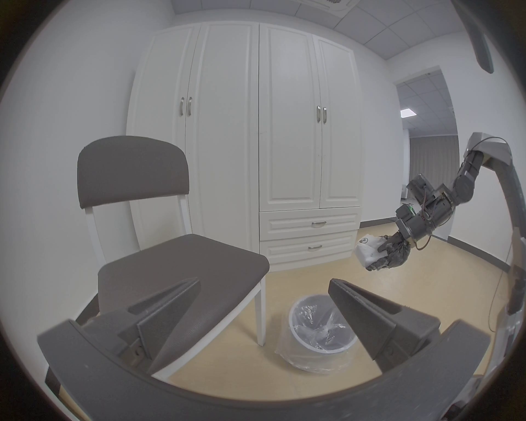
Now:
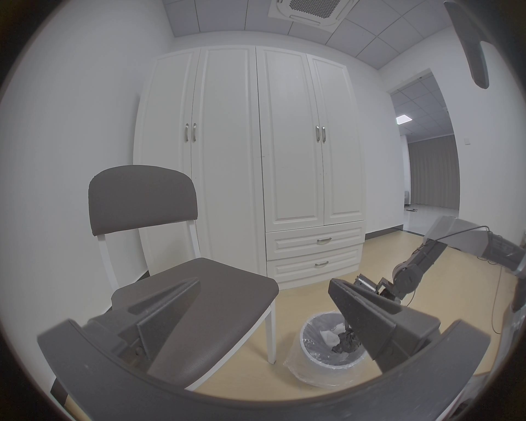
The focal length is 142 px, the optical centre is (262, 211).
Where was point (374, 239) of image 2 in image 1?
[369, 227]
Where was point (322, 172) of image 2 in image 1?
[320, 154]
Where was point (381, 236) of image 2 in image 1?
[375, 226]
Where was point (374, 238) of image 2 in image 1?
[369, 227]
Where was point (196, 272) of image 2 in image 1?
[185, 247]
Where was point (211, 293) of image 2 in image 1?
[199, 268]
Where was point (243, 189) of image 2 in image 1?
[238, 166]
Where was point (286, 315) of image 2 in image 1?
[277, 296]
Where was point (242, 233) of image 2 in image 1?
[235, 212]
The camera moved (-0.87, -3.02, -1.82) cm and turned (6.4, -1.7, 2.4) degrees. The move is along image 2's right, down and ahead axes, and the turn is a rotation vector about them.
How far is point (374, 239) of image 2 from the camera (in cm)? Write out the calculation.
In image 1: (369, 227)
Lens distortion: too large to triangulate
Depth ≈ 166.1 cm
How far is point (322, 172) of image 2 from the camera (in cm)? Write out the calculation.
In image 1: (320, 154)
Lens distortion: too large to triangulate
Depth ≈ 85.4 cm
